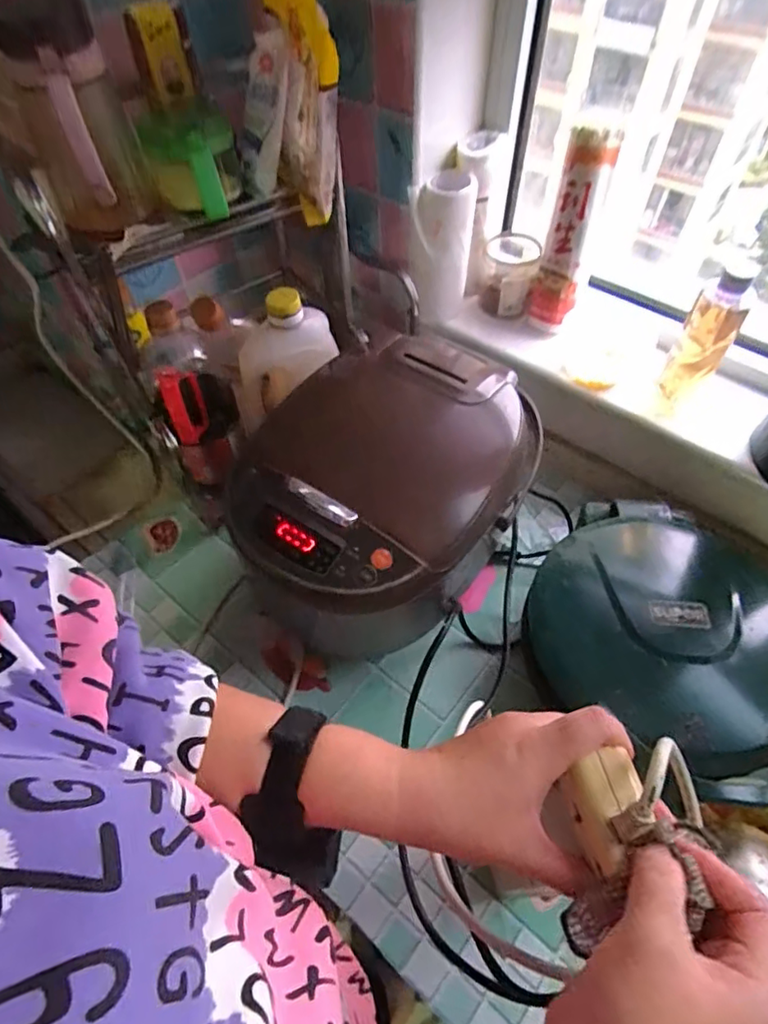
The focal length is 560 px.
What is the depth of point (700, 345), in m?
0.625
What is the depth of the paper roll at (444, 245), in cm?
79.0
